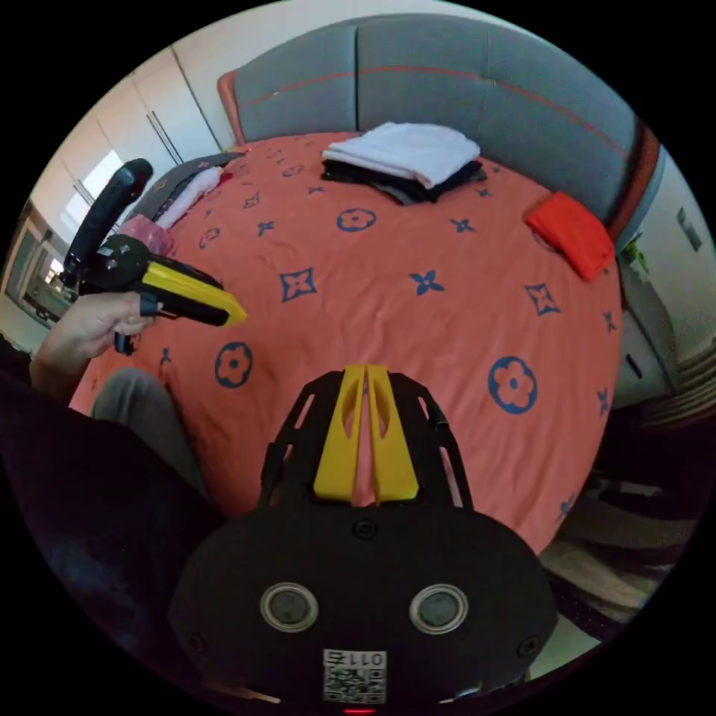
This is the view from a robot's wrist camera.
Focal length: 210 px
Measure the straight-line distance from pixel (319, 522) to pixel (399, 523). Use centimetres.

2.1

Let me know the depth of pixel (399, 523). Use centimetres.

4.5

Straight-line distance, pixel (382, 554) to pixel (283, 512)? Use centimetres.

2.9

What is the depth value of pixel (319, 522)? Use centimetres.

4.6

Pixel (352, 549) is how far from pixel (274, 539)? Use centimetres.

2.0

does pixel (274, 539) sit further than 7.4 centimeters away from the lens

nope

